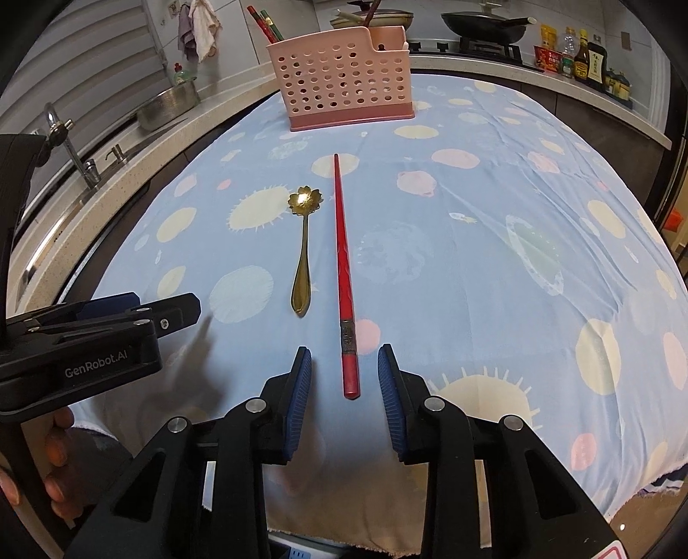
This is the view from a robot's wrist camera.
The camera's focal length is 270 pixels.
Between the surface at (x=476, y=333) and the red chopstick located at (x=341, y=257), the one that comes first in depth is the surface at (x=476, y=333).
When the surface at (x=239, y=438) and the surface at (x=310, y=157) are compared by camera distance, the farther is the surface at (x=310, y=157).
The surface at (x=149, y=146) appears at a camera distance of thirty-seven centimetres.
